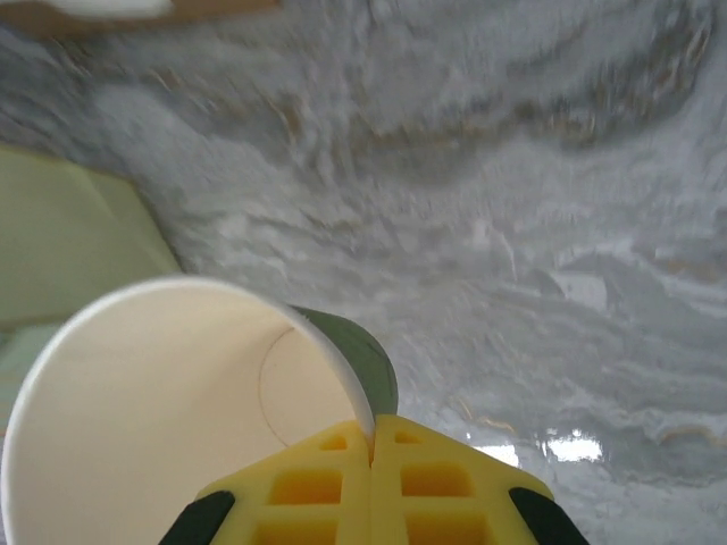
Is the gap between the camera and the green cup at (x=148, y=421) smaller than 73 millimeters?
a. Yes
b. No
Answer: b
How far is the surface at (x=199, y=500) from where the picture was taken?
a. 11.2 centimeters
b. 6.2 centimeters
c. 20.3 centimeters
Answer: b
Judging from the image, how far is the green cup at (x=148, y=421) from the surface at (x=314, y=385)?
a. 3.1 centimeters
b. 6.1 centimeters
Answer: b
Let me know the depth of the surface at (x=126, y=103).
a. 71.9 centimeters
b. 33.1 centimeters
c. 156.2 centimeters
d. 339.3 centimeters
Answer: b
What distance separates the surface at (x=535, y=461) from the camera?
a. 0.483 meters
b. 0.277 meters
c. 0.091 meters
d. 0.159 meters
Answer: b
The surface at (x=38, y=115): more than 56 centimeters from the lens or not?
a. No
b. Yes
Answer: a
